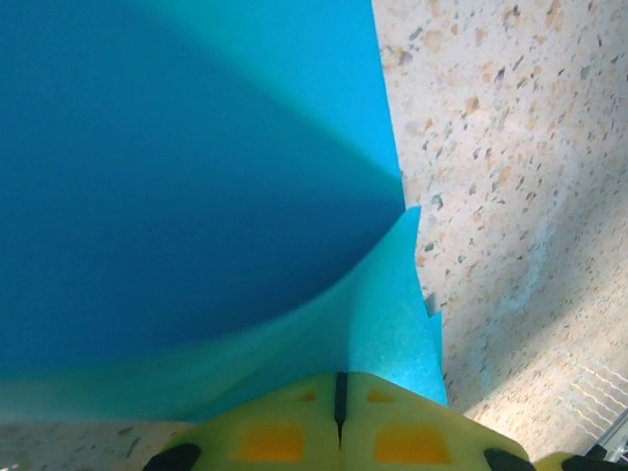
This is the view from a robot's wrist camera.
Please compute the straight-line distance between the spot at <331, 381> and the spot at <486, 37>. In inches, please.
That's roughly 2.7 inches.
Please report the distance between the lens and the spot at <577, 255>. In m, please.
Maybe 0.156 meters.
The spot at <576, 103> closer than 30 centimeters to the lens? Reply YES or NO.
YES.
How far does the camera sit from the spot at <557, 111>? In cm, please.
10.3 centimeters or so.
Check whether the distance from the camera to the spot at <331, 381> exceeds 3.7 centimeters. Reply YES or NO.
YES.
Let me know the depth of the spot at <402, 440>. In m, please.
0.071 meters.
